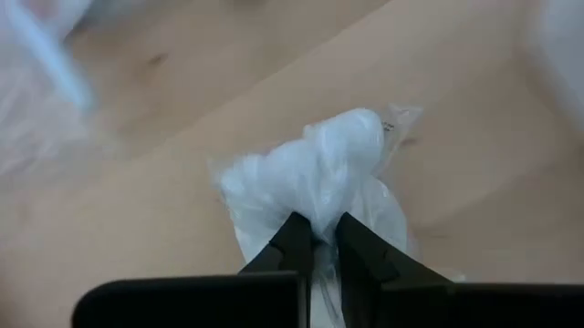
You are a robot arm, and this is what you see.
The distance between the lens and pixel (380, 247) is 73 mm.
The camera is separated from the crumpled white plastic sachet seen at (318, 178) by 107 mm.
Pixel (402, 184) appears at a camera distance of 129 mm.
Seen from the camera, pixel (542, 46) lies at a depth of 119 mm.
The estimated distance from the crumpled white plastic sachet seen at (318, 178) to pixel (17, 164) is 151 mm.
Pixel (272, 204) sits 111 mm from the camera.
